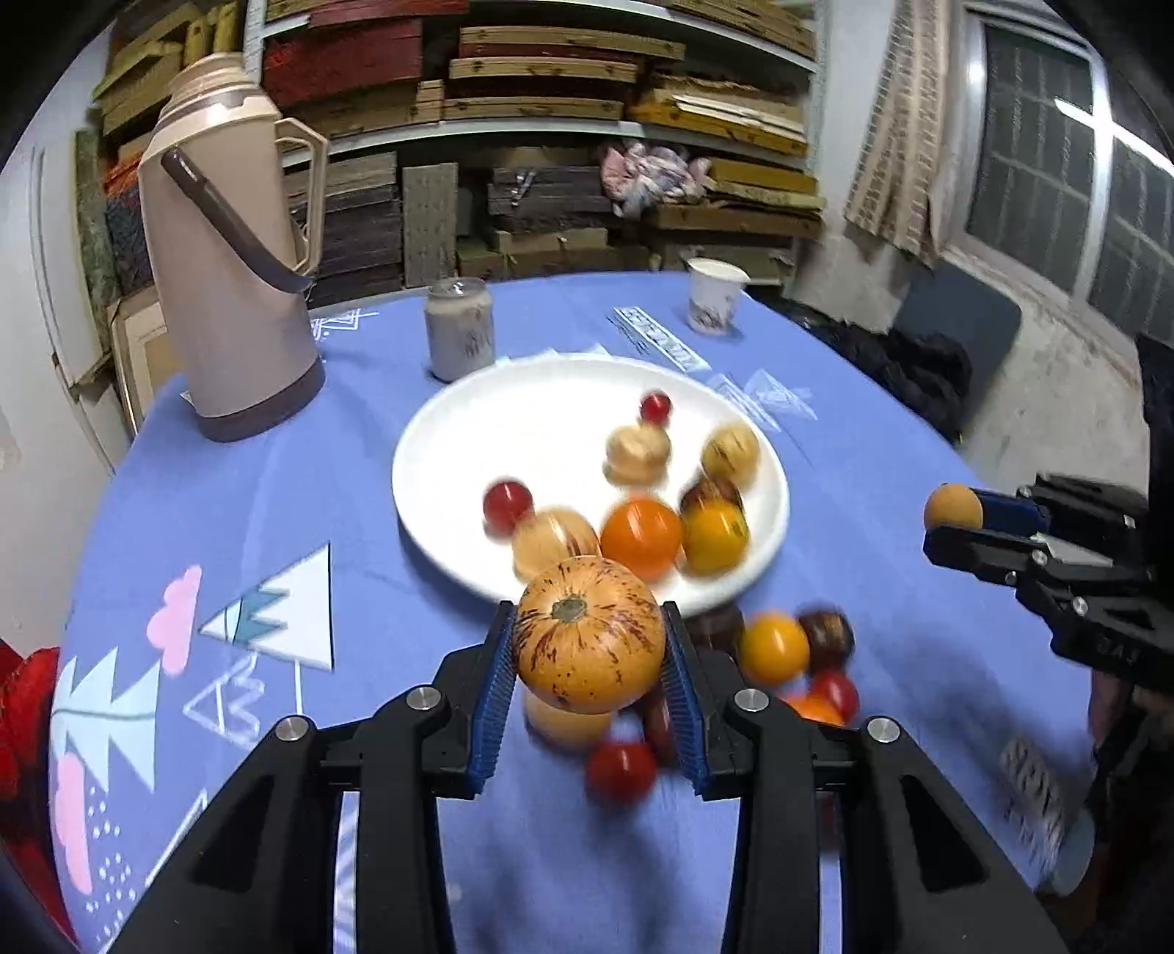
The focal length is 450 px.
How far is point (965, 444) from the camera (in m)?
1.012
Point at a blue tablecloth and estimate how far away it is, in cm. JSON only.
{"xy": [219, 514], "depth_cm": 27.0}
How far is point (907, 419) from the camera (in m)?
0.419
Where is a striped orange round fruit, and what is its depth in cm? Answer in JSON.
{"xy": [590, 634], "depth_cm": 9.5}
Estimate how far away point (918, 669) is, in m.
0.212
